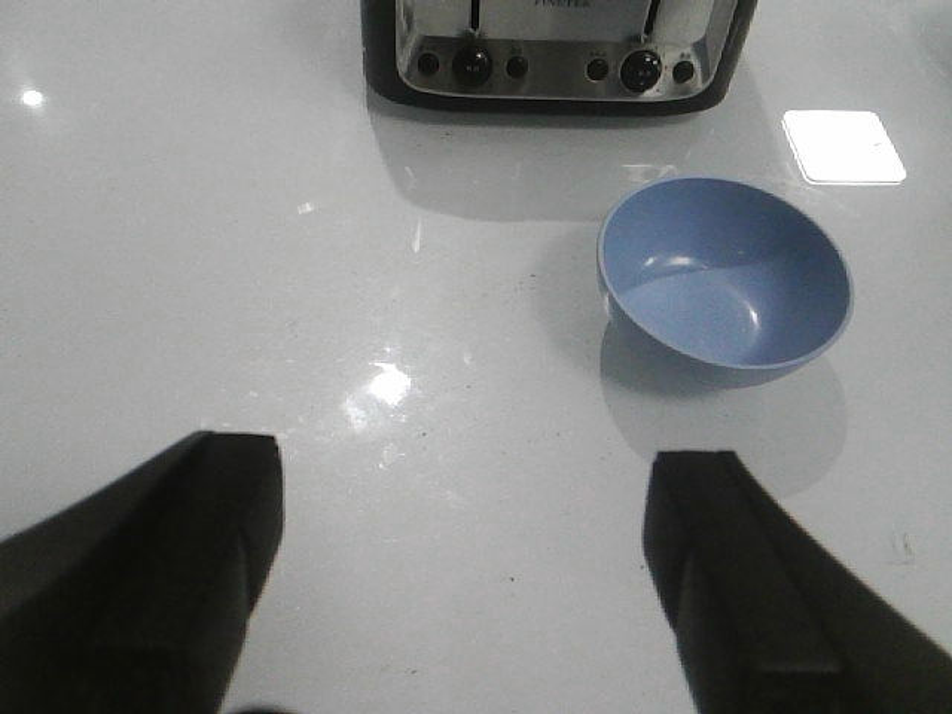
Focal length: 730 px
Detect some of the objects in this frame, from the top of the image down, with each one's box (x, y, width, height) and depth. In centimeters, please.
- black silver toaster: [361, 0, 396, 115]; 49.8 cm
- blue bowl: [598, 177, 253, 210]; 45.0 cm

